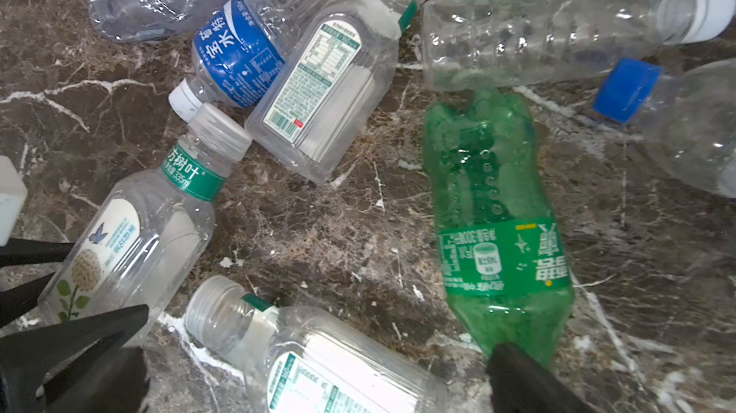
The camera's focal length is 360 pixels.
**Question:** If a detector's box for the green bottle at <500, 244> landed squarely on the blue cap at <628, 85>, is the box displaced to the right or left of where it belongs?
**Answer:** Right.

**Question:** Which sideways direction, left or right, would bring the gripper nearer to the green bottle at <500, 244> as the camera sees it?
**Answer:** Right.

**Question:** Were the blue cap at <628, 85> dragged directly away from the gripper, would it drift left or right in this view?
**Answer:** Right.

